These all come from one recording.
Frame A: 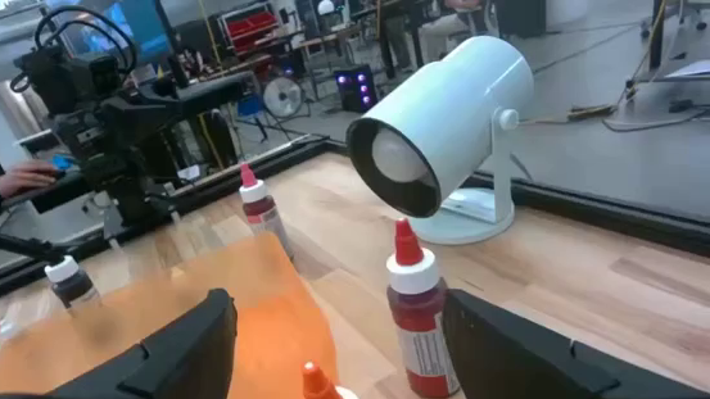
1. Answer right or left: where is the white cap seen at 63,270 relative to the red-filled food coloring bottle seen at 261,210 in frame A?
left
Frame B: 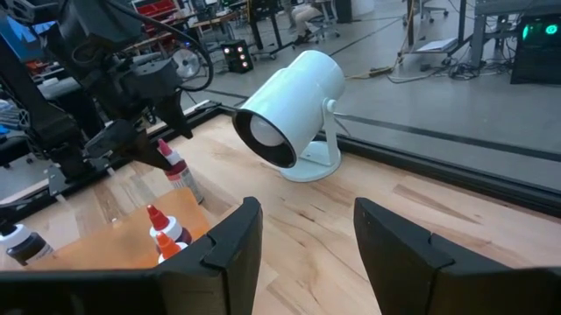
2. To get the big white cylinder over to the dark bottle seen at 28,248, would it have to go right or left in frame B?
left
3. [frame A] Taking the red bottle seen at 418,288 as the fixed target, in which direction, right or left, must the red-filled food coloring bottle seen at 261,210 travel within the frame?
right
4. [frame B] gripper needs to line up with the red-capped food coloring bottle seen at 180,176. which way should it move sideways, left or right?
left
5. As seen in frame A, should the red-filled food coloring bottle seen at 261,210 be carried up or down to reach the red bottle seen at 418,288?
down
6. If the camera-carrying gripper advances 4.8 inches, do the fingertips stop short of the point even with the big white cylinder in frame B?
yes
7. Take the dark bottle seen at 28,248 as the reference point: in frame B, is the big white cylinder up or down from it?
up
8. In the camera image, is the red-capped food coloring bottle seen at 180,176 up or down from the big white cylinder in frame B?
down
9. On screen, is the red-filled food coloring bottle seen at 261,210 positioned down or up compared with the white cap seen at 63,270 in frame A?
up
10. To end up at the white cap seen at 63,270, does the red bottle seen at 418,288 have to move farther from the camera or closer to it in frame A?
farther
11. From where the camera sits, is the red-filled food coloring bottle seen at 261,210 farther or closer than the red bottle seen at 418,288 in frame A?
farther
